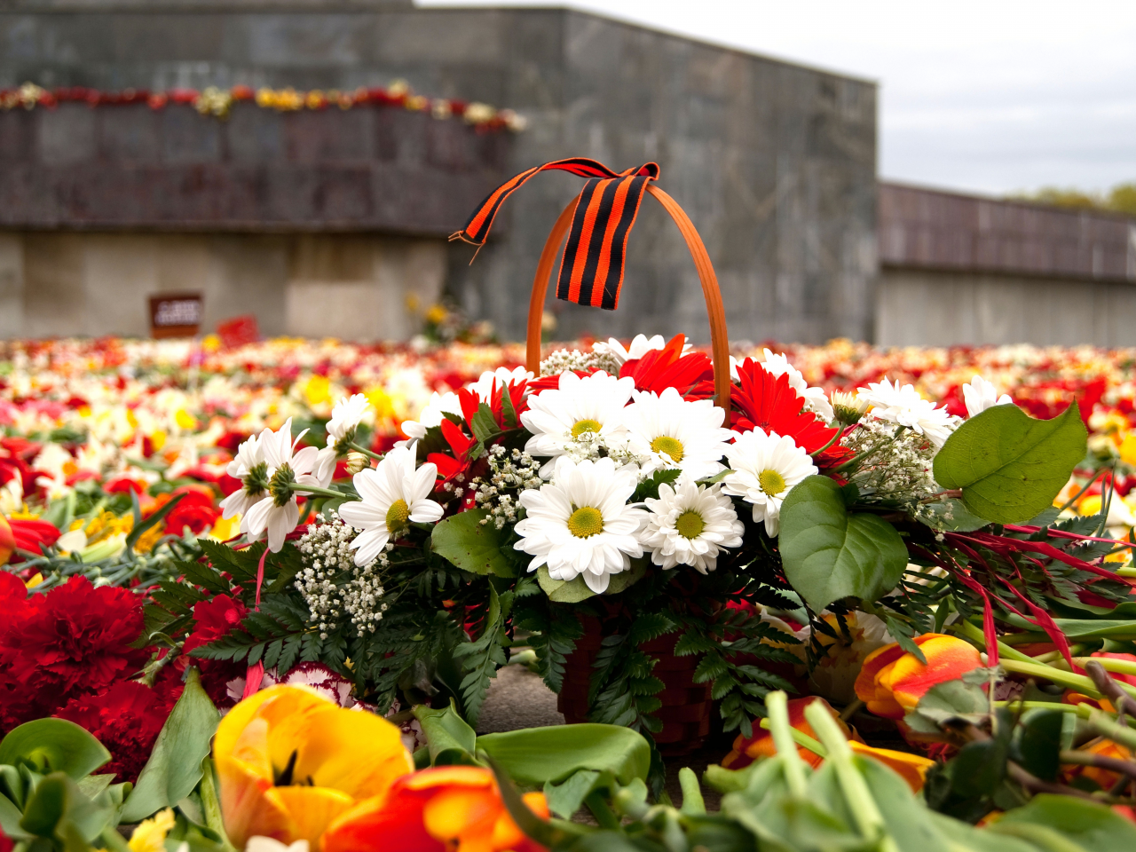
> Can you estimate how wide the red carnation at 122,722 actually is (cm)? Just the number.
5.6
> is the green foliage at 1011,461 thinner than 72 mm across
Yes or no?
Yes
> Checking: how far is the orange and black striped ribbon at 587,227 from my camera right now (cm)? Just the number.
80.9
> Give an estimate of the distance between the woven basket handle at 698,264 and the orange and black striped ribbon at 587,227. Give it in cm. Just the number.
6.1
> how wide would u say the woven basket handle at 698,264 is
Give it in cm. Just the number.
10.1
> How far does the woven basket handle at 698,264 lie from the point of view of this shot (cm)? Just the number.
81.0
